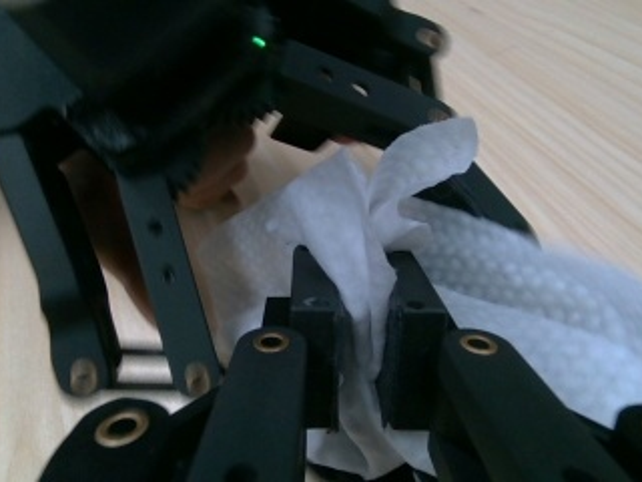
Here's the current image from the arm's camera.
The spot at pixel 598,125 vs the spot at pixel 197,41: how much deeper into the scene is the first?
~10.6 cm
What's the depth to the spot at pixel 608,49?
~23.1 cm
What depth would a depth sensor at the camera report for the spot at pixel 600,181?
~17.6 cm
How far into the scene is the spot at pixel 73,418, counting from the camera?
~13.5 cm
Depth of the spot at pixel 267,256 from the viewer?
~10.1 cm
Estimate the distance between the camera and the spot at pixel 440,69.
~23.3 cm
